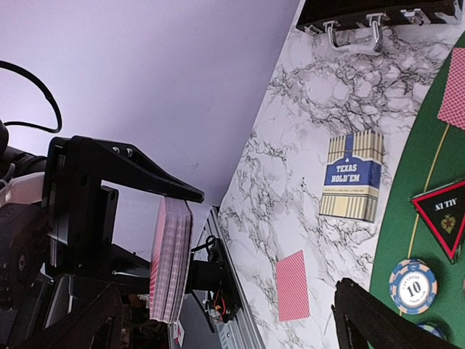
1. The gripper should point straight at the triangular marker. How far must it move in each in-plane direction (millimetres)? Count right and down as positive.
(159, -3)
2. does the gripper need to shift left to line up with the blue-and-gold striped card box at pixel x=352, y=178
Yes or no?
no
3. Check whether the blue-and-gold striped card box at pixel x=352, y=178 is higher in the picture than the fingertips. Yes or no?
yes
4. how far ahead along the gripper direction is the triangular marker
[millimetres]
52
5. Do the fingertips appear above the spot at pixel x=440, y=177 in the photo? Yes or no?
no
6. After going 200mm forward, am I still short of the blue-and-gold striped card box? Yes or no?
no
